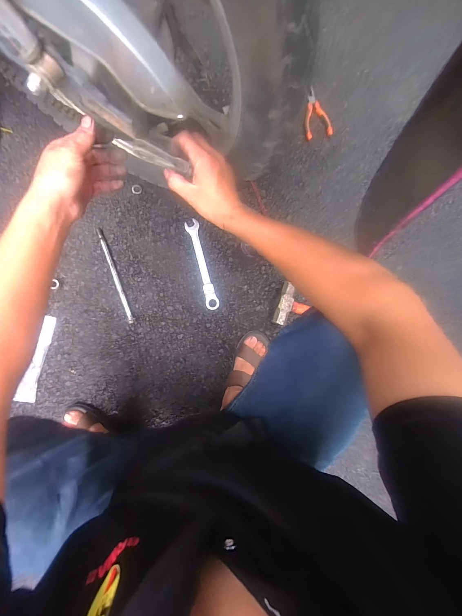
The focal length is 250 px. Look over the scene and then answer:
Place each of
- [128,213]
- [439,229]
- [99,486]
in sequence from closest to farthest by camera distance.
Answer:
1. [99,486]
2. [128,213]
3. [439,229]

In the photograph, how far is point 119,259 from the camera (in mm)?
666

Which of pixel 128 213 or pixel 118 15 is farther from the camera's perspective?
pixel 128 213

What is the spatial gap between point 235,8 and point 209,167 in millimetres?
145

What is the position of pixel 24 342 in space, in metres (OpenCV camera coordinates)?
(-0.223, 0.038, 0.275)

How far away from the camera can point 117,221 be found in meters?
0.660

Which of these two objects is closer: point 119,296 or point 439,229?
point 119,296

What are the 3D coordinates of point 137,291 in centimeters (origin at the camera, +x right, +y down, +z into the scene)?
(-24.9, -4.5, 67.6)

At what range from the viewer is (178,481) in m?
0.272

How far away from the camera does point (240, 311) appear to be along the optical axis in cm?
71.1

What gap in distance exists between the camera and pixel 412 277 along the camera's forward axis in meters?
0.728

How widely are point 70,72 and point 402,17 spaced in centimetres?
96.4

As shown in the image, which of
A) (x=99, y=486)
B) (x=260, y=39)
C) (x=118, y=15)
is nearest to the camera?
(x=118, y=15)

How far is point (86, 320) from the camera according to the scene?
66.3 cm

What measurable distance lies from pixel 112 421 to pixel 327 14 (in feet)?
4.157

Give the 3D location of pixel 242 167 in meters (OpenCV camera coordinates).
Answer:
(0.020, -0.245, 0.443)

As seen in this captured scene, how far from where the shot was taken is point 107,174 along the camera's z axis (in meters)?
0.392

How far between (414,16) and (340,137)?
406 millimetres

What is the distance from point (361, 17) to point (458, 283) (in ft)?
2.678

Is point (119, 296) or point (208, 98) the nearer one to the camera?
point (208, 98)

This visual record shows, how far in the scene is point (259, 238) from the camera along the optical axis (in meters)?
0.338

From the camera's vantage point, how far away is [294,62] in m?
0.285

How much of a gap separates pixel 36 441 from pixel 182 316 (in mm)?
400
